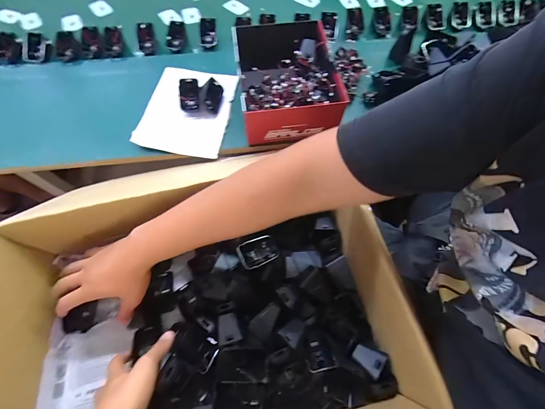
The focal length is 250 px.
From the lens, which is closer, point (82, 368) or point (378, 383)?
point (378, 383)

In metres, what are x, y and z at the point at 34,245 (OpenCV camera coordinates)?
(-0.372, 0.064, 0.387)

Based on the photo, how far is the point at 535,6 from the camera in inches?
23.26

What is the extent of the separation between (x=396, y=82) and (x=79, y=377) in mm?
767

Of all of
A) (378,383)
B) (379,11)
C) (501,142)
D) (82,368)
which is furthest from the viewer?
(379,11)

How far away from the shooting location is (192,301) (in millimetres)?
454

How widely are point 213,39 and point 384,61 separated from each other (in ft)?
1.419

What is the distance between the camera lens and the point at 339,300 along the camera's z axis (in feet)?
1.387

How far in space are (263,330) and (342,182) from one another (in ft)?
0.893

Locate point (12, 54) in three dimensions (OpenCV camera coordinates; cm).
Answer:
(-59.1, -34.0, 56.4)

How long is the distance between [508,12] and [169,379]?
103.7 cm

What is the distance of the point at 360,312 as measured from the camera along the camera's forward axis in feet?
1.377

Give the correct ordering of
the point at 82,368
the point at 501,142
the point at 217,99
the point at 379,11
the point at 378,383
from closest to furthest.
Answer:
the point at 501,142, the point at 378,383, the point at 82,368, the point at 217,99, the point at 379,11

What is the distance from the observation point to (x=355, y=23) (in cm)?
61.4

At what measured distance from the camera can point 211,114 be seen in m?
0.519

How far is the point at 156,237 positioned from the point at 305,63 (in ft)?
1.473

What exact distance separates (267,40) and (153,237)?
0.472m

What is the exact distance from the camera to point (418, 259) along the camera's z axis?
463 millimetres

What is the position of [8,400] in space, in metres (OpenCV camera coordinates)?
(-0.474, 0.351, 0.446)

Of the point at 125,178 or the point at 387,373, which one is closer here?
the point at 387,373

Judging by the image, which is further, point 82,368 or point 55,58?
point 55,58

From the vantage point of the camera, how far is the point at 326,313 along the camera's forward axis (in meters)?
0.413

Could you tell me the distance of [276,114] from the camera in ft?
1.433
